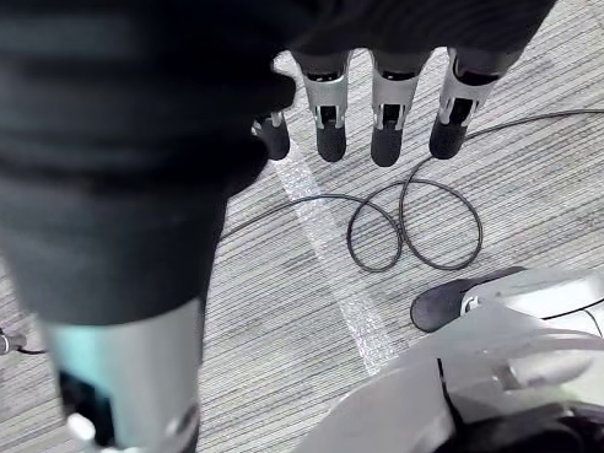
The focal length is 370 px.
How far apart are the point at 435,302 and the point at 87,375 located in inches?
22.58

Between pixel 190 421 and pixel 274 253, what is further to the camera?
pixel 274 253

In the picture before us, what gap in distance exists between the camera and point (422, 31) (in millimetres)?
84

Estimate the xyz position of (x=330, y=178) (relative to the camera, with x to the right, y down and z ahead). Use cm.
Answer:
(5.4, -8.9, 68.2)

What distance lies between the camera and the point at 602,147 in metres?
0.50

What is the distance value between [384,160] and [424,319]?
44.0 cm

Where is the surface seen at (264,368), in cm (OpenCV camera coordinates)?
(-6.6, 25.4, 67.8)

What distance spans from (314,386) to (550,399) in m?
0.57

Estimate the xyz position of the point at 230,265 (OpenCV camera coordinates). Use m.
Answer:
(-0.137, 0.075, 0.723)

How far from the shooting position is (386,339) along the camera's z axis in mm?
616

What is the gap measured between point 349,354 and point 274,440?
0.660 feet

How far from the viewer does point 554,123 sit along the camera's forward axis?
1.715 ft

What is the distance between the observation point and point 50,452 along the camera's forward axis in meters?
0.78

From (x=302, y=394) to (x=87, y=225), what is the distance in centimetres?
66.5

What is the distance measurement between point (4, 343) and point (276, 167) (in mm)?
678

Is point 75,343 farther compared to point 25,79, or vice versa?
point 75,343

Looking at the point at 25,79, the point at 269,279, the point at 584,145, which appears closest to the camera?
the point at 25,79

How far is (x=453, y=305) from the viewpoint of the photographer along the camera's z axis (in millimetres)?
565

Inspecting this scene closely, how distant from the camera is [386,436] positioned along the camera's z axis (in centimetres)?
13.1

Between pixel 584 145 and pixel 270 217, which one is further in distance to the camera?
pixel 270 217

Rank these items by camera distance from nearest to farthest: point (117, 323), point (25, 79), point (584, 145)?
point (25, 79) → point (117, 323) → point (584, 145)

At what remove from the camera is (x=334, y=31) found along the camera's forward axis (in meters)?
0.09

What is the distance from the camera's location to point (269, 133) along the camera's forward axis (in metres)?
0.18
